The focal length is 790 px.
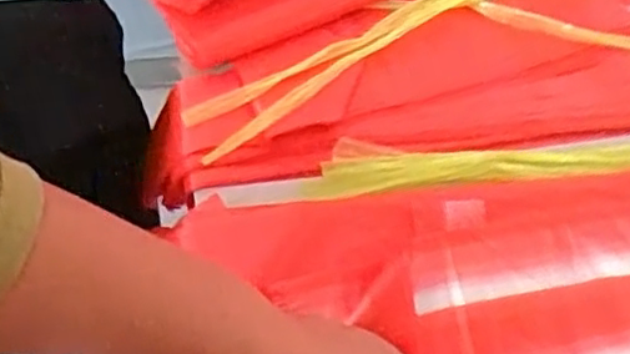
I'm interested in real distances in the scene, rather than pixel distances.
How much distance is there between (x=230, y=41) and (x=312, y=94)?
0.255 ft

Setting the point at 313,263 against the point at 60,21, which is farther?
the point at 60,21

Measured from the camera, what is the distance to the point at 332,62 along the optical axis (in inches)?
23.42

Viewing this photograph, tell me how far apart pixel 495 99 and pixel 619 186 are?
0.111 meters

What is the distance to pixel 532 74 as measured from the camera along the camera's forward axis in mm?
630

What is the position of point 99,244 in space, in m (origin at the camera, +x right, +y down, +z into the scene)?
(-0.101, 0.031, 0.373)

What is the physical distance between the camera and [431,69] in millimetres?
615

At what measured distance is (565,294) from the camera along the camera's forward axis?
1.715 feet

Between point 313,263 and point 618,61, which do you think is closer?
point 313,263

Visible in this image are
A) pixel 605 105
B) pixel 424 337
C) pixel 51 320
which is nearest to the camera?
pixel 51 320

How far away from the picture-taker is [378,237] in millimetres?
522

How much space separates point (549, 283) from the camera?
526 millimetres

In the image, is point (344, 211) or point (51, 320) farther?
point (344, 211)

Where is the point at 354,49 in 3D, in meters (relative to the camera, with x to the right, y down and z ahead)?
(0.031, -0.099, 0.607)

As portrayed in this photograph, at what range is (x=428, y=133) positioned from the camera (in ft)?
1.976

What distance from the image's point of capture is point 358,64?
0.600 m

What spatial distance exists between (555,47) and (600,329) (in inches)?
9.31

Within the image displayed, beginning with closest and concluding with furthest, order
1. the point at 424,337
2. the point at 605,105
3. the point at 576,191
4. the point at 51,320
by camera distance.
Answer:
the point at 51,320 → the point at 424,337 → the point at 576,191 → the point at 605,105

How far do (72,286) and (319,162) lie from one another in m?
0.250

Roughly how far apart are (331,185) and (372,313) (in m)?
0.108

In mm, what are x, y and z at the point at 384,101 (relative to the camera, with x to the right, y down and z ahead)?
(53, -58, 598)

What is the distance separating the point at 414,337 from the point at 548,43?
282mm

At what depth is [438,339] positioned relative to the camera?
1.651 ft
